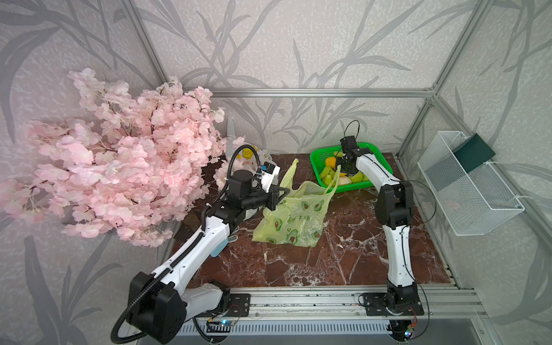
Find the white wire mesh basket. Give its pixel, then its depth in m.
(477, 205), 0.624 m
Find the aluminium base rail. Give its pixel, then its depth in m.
(322, 312), 0.739 m
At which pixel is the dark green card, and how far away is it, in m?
(471, 153), 0.744 m
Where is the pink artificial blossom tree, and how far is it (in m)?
(132, 165), 0.423 m
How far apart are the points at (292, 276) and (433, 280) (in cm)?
53.8
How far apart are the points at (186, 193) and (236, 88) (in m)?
0.562
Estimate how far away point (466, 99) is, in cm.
81.7
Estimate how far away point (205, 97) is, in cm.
56.1
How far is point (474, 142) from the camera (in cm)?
73.3
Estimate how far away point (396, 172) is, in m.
1.161
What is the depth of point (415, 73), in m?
0.917
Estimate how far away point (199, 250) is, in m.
0.469
